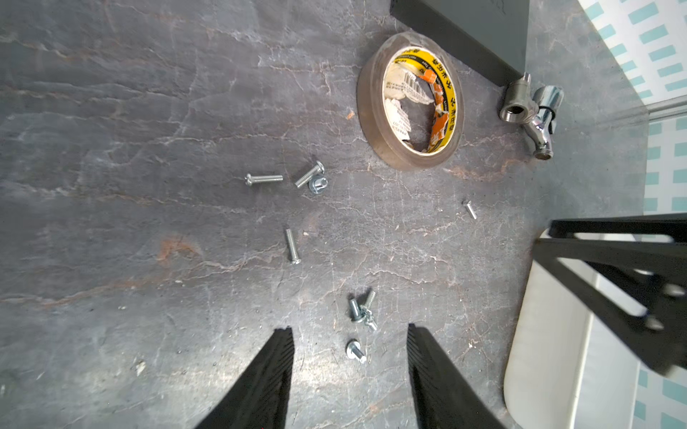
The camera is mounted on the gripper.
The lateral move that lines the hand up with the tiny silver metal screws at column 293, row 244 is 3.5 cm left.
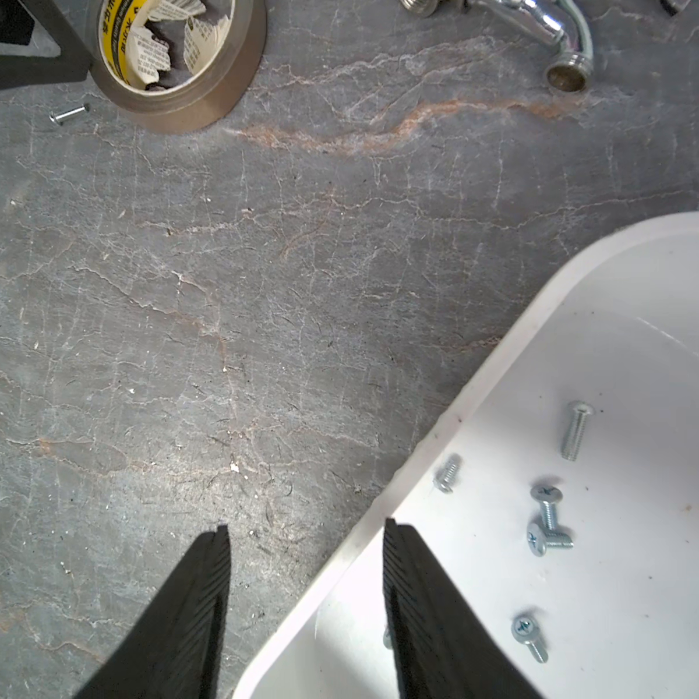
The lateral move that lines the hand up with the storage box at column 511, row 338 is 6.1 cm right.
